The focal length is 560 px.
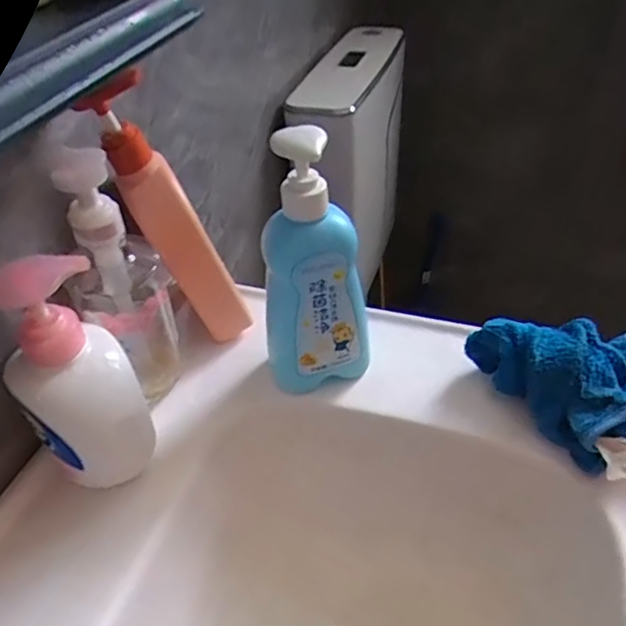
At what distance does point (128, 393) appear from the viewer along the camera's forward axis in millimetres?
368

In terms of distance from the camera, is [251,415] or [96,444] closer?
[96,444]

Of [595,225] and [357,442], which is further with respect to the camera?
[595,225]

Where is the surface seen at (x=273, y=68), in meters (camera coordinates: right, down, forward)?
(-0.051, -0.311, 0.714)

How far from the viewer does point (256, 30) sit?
66.7 cm

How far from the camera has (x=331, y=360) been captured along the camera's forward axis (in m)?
0.447

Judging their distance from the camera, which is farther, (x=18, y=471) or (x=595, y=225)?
(x=595, y=225)

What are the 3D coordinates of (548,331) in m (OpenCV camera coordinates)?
(0.174, 0.014, 0.415)

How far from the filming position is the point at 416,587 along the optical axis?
439mm

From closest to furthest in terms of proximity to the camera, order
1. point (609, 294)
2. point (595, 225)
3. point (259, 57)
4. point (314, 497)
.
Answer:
point (314, 497) < point (259, 57) < point (595, 225) < point (609, 294)

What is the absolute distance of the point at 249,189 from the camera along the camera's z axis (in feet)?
2.182

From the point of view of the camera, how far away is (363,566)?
1.476 ft

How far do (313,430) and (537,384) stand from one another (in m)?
0.175

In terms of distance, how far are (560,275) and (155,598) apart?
51.67 inches

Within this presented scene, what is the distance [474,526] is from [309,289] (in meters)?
0.223

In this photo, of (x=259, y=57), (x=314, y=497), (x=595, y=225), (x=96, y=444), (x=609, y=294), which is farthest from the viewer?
(x=609, y=294)

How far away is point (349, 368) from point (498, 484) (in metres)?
0.142

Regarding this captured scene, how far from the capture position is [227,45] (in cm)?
62.1

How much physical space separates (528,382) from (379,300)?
1.151 meters

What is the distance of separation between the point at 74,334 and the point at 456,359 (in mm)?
302

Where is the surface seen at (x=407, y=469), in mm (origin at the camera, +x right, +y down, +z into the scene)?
(75, 124, 444)

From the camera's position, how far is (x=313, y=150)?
333 mm

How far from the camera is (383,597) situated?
44.3 cm
